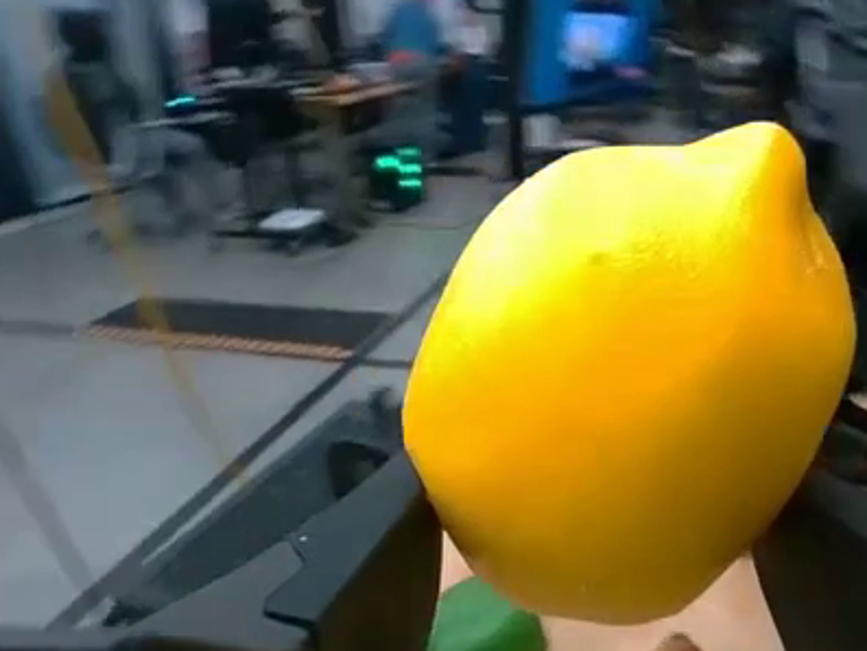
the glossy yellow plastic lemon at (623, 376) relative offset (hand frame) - right: 0.0cm / up: 2.8cm / back: 2.3cm
